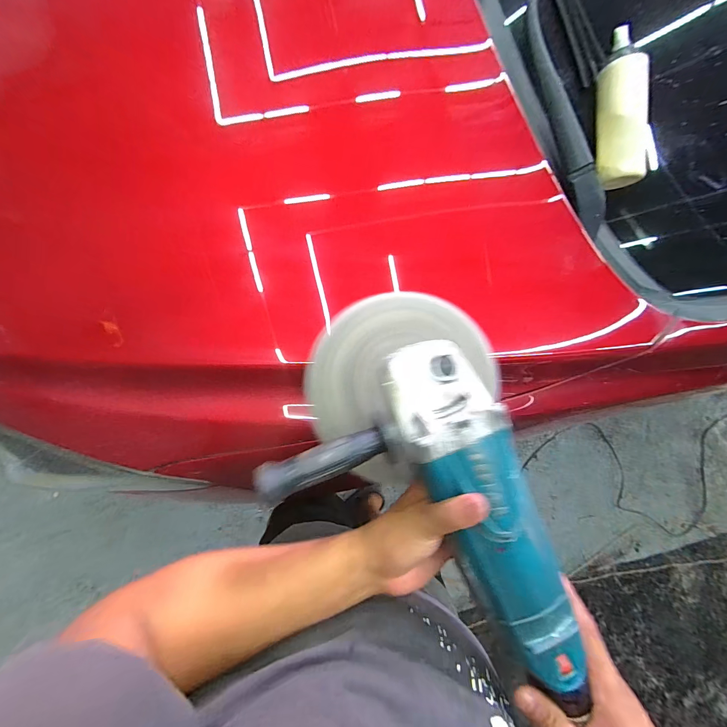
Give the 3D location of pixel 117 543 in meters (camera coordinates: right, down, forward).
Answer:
(-0.903, 0.661, 1.184)

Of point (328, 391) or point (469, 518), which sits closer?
point (469, 518)

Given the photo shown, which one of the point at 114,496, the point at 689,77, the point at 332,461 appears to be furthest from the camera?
the point at 114,496

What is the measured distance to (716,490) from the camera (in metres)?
1.55

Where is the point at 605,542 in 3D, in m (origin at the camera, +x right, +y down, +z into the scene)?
(1.050, 0.775, 1.401)

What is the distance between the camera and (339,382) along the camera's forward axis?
15.08 inches

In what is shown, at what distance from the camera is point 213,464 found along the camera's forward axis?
0.50m

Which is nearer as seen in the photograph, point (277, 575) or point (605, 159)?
point (277, 575)

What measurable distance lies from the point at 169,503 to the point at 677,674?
224.7 cm

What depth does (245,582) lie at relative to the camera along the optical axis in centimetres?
27.7

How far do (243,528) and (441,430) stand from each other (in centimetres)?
123.0

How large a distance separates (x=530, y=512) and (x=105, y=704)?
0.31 m

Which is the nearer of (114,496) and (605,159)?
(605,159)

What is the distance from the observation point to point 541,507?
142.3cm

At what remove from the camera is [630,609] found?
54.58 inches

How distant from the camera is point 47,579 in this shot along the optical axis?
1.16 metres

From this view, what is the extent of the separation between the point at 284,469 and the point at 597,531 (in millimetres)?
1680

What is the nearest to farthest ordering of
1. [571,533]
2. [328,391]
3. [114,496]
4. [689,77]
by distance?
[328,391] < [689,77] < [114,496] < [571,533]

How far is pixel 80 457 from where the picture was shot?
0.48 metres

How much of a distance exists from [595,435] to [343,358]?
5.075ft

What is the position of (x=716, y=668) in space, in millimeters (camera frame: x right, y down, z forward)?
(1570, 1357, 1437)

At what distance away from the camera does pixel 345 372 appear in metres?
0.38

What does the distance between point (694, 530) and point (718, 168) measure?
1.79m
